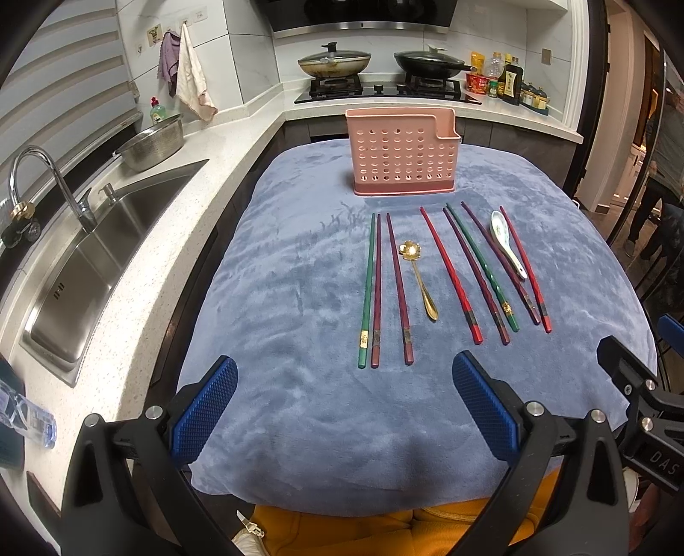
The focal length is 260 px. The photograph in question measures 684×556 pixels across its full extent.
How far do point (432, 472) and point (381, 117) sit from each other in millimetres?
437

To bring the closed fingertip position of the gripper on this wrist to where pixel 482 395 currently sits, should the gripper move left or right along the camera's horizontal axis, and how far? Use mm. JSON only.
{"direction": "right", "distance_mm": 51}

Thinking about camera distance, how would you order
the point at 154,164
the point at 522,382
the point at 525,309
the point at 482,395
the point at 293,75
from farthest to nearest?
1. the point at 293,75
2. the point at 154,164
3. the point at 525,309
4. the point at 522,382
5. the point at 482,395

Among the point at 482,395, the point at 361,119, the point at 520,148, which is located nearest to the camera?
the point at 482,395

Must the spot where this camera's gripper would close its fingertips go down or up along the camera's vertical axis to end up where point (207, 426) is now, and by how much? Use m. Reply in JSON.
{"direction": "down", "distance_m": 0.020}

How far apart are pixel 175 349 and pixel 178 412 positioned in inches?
11.26

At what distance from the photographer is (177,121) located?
1.997ft

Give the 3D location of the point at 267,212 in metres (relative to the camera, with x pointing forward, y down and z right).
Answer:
(0.444, -0.116, -0.133)

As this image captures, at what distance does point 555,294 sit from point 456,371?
28.4 centimetres

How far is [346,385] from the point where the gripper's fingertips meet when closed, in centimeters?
12.5

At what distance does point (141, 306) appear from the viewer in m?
0.260

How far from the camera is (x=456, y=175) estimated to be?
47.0cm

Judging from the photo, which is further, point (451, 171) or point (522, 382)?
point (451, 171)

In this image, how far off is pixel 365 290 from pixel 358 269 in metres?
0.036

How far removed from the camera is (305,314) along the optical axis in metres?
0.292

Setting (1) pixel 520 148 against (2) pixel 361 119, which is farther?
(1) pixel 520 148

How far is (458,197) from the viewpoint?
1.365 feet

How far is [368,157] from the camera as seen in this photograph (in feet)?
1.285

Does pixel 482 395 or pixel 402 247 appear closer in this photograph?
pixel 482 395

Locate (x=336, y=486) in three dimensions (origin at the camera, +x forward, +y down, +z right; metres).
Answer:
(0.170, 0.177, -0.006)

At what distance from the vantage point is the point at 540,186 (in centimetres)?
43.3

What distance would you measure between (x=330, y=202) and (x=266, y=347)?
27.0 centimetres

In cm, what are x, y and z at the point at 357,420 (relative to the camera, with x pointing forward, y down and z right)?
(21.2, 12.8, 1.3)

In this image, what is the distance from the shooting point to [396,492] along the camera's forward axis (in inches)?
6.36

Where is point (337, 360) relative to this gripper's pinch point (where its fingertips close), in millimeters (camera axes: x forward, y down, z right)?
(124, 48, -5)

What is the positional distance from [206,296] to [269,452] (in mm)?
238

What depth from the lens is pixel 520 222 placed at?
14.14 inches
